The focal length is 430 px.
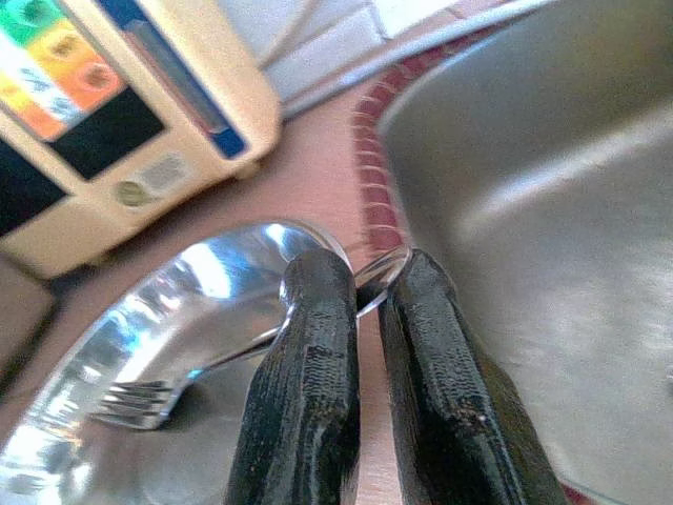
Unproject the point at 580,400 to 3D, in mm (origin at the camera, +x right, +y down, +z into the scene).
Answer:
(146, 88, 251)

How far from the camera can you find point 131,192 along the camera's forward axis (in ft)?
0.92

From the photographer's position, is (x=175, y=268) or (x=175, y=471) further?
(x=175, y=268)

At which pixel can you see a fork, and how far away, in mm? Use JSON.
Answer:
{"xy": [138, 402], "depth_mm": 193}

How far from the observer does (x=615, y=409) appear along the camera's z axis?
24.0 cm

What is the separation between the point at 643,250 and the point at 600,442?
0.449 ft

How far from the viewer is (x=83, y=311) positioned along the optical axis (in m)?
0.30

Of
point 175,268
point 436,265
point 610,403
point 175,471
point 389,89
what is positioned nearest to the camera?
point 436,265

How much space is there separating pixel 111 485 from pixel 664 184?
0.40 meters

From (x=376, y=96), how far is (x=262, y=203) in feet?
0.40

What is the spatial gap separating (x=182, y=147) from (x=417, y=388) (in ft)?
0.81

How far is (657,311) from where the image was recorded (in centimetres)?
26.1

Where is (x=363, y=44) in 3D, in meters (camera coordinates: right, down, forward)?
(0.023, -0.193, 0.387)

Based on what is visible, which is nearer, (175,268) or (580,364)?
(175,268)

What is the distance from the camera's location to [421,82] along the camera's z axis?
0.32 metres

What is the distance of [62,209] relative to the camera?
285 millimetres

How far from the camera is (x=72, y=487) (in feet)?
0.58

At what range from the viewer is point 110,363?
20.7 cm
